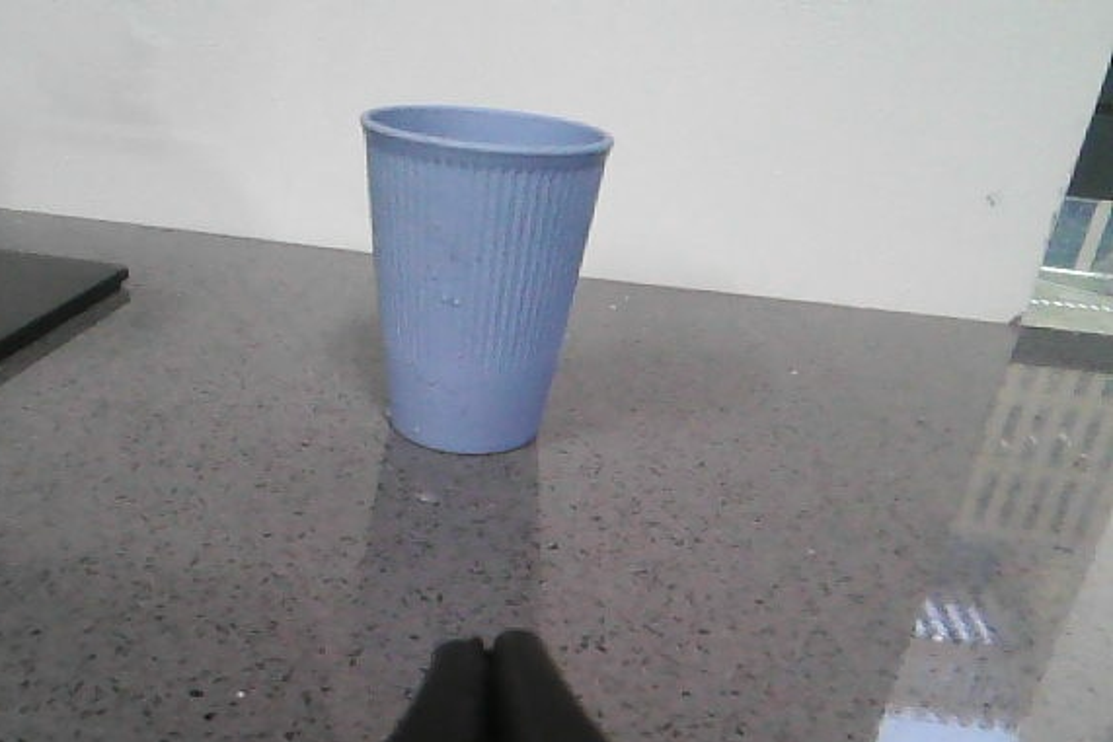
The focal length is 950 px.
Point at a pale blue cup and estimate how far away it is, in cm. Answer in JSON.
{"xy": [484, 273], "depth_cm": 29.4}
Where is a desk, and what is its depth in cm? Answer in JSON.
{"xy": [160, 583], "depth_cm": 25.2}
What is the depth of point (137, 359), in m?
0.391
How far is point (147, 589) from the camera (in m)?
0.249
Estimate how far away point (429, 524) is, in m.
0.290
